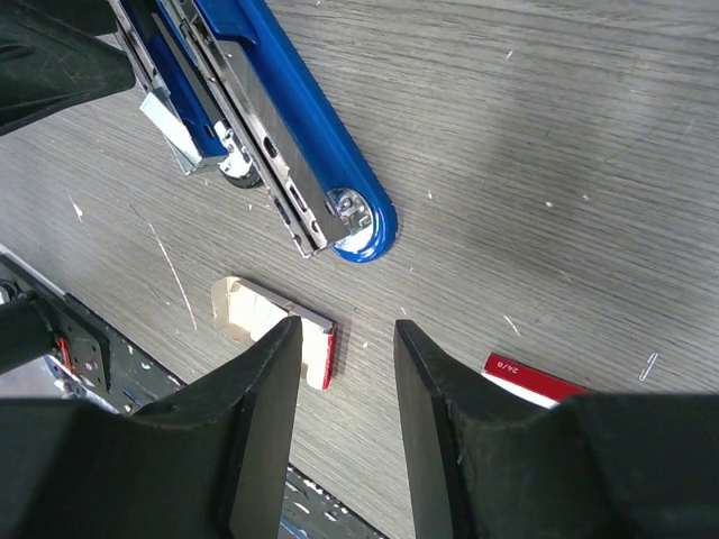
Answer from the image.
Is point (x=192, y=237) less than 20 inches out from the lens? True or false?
True
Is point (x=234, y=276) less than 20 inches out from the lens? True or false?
True
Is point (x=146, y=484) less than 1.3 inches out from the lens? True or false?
False
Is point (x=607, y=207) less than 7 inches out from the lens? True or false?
True
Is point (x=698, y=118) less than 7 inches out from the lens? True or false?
True
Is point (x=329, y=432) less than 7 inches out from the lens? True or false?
False
